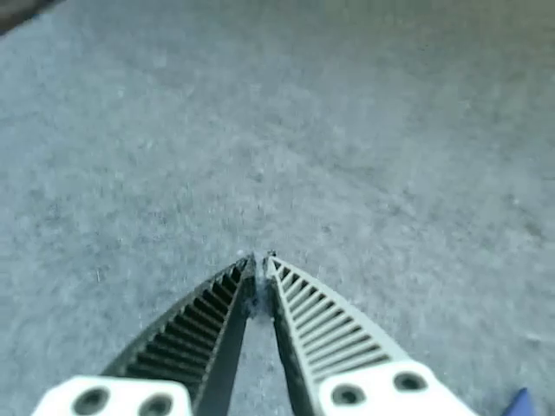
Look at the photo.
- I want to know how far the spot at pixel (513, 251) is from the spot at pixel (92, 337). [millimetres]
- 241 mm
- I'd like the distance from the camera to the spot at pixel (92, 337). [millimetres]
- 215 mm
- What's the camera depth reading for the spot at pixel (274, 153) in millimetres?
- 276 mm
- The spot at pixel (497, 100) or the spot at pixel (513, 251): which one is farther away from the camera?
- the spot at pixel (497, 100)
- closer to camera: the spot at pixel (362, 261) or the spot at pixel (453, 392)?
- the spot at pixel (453, 392)
